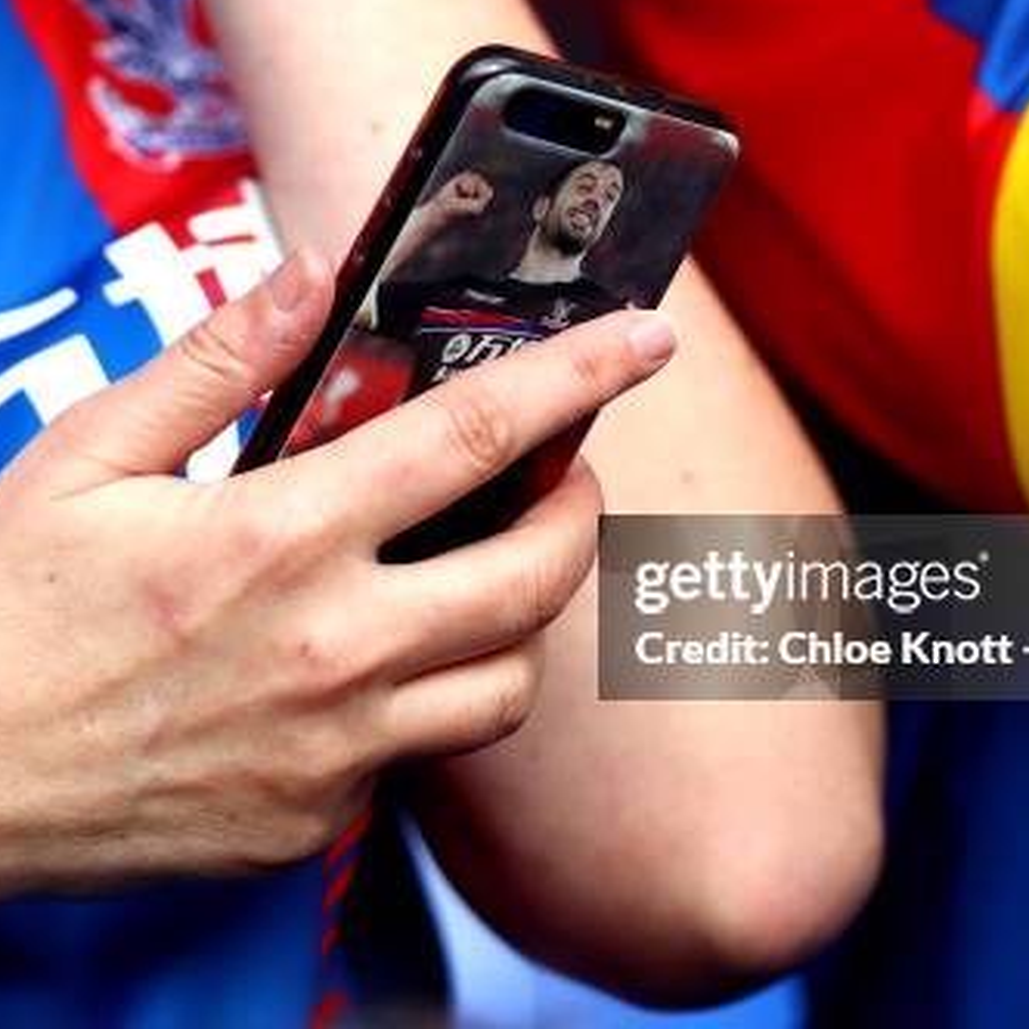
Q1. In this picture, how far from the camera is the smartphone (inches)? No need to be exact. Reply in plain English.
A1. About 28 inches from the camera.

